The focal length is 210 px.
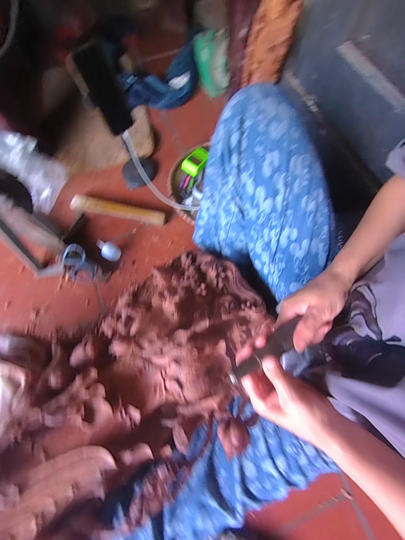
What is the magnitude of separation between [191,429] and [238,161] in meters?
0.426

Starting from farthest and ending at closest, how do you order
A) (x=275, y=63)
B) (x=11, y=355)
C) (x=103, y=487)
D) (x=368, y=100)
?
(x=275, y=63) > (x=368, y=100) > (x=11, y=355) > (x=103, y=487)

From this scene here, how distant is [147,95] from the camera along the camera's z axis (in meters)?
0.745

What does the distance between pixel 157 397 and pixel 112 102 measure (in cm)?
62.8

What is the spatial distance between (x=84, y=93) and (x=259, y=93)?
397mm

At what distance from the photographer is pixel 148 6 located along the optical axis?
77.8cm

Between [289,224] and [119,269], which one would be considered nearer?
[289,224]

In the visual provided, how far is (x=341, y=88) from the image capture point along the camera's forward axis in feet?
1.678

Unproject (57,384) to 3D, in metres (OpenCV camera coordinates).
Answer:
(-0.254, 0.200, 0.371)

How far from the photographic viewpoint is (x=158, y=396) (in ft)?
1.124

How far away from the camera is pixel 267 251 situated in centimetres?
37.9

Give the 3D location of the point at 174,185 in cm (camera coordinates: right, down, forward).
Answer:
(-8.9, -26.7, 67.4)

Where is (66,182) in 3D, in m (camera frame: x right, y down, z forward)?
(-0.445, -0.285, 0.694)

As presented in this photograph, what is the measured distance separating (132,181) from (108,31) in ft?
2.241

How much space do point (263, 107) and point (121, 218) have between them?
497 mm

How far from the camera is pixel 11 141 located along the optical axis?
61.5 centimetres

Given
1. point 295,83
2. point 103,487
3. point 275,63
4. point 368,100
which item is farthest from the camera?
point 295,83

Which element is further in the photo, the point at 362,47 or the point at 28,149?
the point at 28,149

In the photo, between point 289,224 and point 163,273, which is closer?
point 289,224

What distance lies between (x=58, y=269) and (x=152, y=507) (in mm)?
574

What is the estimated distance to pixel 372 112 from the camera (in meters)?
0.465

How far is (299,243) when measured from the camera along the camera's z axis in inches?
13.76

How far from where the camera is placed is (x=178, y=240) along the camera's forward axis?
66.5cm
